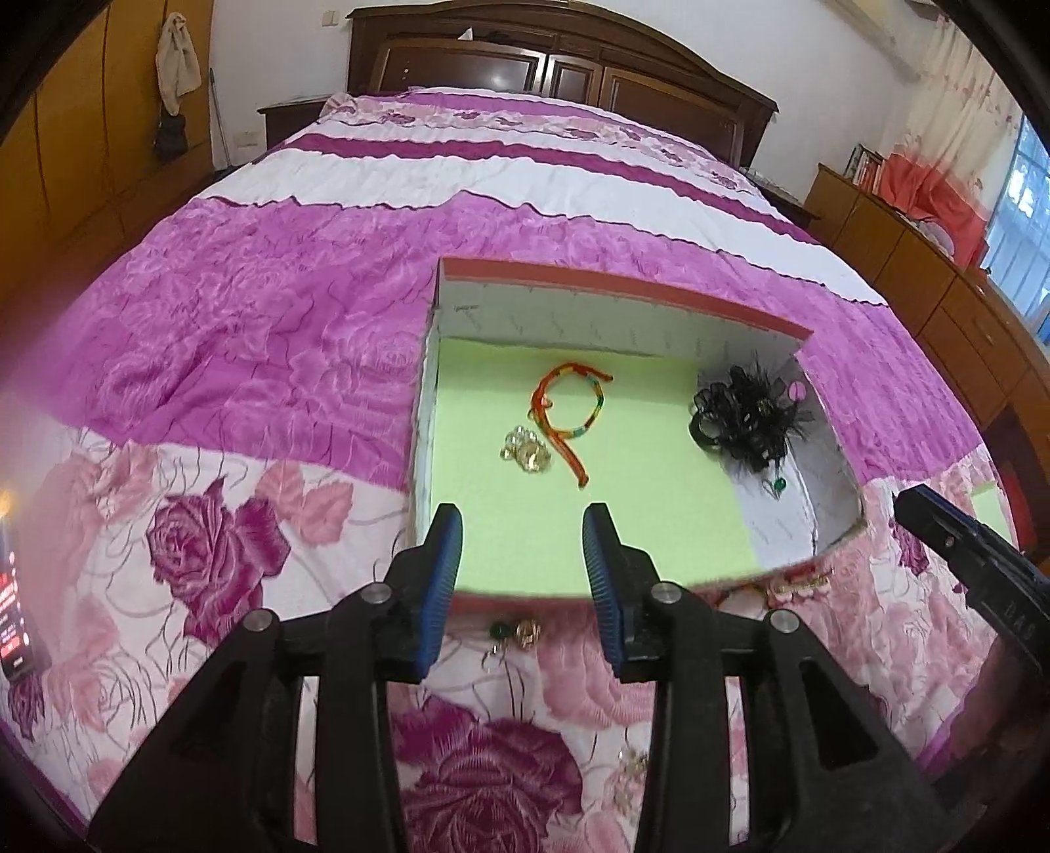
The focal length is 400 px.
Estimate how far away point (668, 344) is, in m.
0.26
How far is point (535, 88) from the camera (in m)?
1.28
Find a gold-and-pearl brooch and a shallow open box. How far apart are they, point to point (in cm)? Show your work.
Gold-and-pearl brooch: pixel (525, 453), depth ≈ 22.9 cm
Shallow open box: pixel (617, 296), depth ≈ 22.5 cm
Offset across the image ≈ 10.7 cm
Depth offset = 22.9 − 22.5 = 0.4 cm
Straight-line distance = √(offset across the image² + depth offset²) = √(10.7² + 0.4²) = 10.7 cm
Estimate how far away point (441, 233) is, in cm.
37.3
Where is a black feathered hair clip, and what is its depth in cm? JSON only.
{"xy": [745, 417], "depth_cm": 23.8}
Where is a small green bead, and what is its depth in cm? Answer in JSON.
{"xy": [779, 486], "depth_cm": 24.1}
